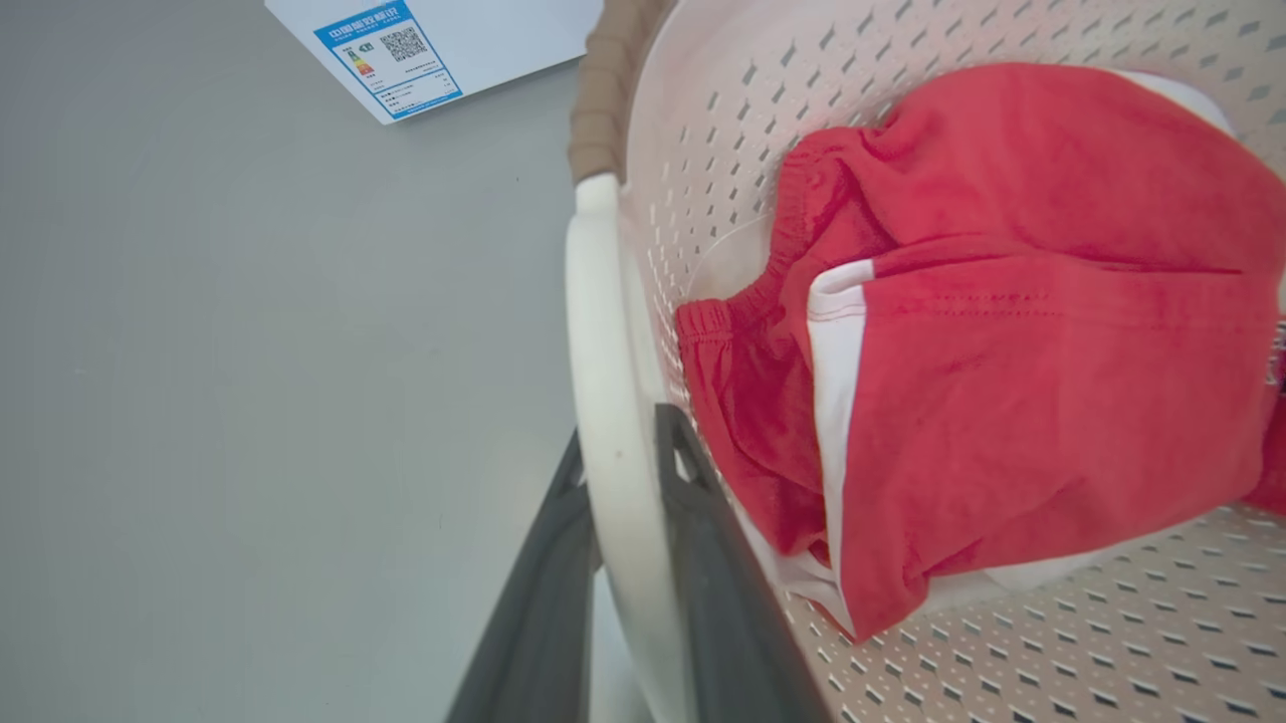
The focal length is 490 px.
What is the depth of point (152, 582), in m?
0.433
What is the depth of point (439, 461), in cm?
43.6
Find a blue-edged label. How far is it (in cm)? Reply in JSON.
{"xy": [377, 41], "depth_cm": 35.7}
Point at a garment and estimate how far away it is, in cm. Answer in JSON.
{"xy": [1038, 307], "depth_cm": 13.9}
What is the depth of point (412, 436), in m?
0.440
